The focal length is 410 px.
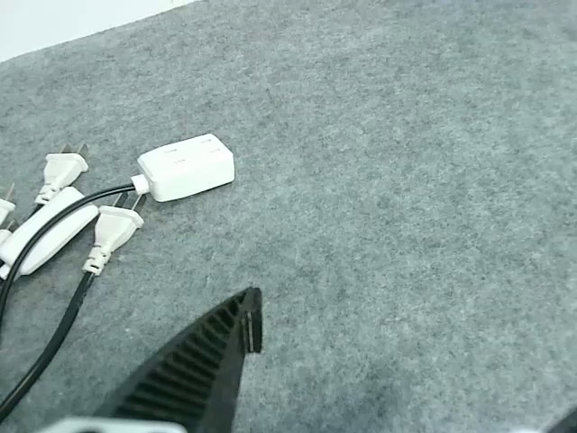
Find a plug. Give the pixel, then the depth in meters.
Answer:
[113,230], 0.222 meters

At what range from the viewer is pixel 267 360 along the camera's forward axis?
0.18 metres

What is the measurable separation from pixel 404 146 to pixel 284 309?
0.12 m

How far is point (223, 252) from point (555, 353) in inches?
6.28

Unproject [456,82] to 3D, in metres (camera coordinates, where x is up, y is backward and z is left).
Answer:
(0.090, -0.274, -0.106)

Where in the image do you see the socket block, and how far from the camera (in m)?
(187, 166), 0.223 m

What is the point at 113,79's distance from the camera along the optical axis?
31.9 cm

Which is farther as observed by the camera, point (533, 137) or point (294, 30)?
point (294, 30)

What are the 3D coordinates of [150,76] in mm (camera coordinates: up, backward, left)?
(109, -317, 115)

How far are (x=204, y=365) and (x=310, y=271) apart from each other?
4.47 inches

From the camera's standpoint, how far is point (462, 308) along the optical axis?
185mm

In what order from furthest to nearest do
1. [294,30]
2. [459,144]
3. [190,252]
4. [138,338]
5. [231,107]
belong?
[294,30], [231,107], [459,144], [190,252], [138,338]

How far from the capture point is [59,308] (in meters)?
0.21

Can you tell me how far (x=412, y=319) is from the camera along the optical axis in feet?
0.60

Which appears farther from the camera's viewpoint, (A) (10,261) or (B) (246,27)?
(B) (246,27)

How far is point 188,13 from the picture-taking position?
1.197 feet

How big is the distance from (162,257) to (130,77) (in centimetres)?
17.6

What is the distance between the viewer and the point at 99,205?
0.24 meters

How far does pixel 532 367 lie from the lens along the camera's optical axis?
0.17 metres
